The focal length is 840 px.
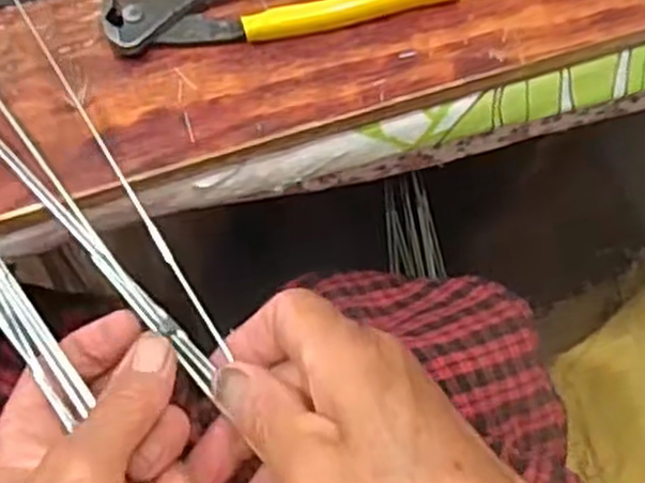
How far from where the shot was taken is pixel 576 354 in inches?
38.84

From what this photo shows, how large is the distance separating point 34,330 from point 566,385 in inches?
29.56

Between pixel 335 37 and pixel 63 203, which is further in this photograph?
pixel 335 37

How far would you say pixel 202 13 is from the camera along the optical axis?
1.258ft

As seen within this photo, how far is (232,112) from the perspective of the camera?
0.368 m

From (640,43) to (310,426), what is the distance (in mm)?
248

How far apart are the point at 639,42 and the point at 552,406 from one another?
22.5 cm

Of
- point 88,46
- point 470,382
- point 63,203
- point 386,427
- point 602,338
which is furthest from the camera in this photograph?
point 602,338

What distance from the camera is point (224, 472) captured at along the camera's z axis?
335 mm

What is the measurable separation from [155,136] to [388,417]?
164mm

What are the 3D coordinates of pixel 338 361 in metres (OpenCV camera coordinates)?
(0.005, 0.041, 0.291)

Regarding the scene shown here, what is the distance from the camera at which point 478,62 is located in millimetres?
384

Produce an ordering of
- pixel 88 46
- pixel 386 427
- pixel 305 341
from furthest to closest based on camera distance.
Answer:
pixel 88 46 > pixel 305 341 > pixel 386 427

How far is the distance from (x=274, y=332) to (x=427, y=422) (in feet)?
0.244

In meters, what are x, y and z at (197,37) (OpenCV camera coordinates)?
(-0.057, -0.093, 0.378)

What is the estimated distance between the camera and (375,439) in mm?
272

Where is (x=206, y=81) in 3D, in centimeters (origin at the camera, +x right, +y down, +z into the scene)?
(-5.2, -7.2, 37.5)

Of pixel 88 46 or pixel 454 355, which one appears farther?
pixel 454 355

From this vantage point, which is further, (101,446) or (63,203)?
(63,203)

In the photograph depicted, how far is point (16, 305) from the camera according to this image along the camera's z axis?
326 millimetres

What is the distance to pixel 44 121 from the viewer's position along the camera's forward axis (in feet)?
1.192

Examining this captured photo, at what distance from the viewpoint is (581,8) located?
39.6 centimetres

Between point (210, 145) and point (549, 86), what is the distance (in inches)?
6.65
